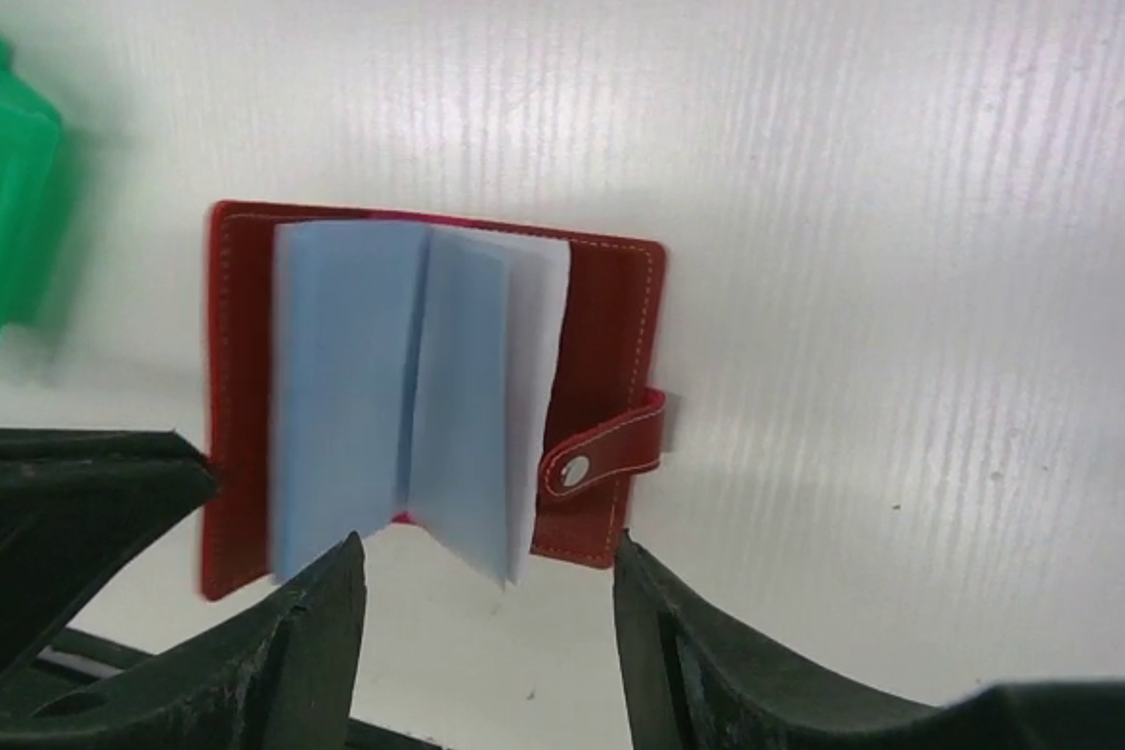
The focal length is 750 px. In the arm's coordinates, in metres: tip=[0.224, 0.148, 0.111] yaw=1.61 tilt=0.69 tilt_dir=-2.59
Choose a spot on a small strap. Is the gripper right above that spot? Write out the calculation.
Small strap: at (620, 446)
Spot straight below the gripper: (577, 473)
Error right in the image ≈ 0.007 m
Error up in the image ≈ 0.004 m
Image right, in the arm's axes = (cos(yaw), sin(yaw)) = (cos(1.61), sin(1.61)) = (-0.039, 0.999)
Image up, in the arm's axes = (-sin(yaw), cos(yaw)) = (-0.999, -0.039)
Move = error right × image right + error up × image up = 0.007 × (-0.039, 0.999) + 0.004 × (-0.999, -0.039) = (-0.004, 0.007) m
New position = tip + move = (0.224, 0.148) + (-0.004, 0.007) = (0.220, 0.155) m
Distance to move = √((-0.004)² + 0.007²) = 0.008 m
Lined up (within 0.02 m)? 0.008 < 0.02, so yes
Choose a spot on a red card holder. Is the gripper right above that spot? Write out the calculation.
Red card holder: at (599, 345)
Spot straight below the gripper: (577, 473)
Error right in the image ≈ -0.004 m
Error up in the image ≈ 0.029 m
Image right, in the arm's axes = (cos(yaw), sin(yaw)) = (cos(1.61), sin(1.61)) = (-0.039, 0.999)
Image up, in the arm's axes = (-sin(yaw), cos(yaw)) = (-0.999, -0.039)
Move = error right × image right + error up × image up = -0.004 × (-0.039, 0.999) + 0.029 × (-0.999, -0.039) = (-0.029, -0.005) m
New position = tip + move = (0.224, 0.148) + (-0.029, -0.005) = (0.195, 0.143) m
Distance to move = √((-0.029)² + (-0.005)²) = 0.029 m
Lined up (within 0.02 m)? 0.029 ≥ 0.02, so no
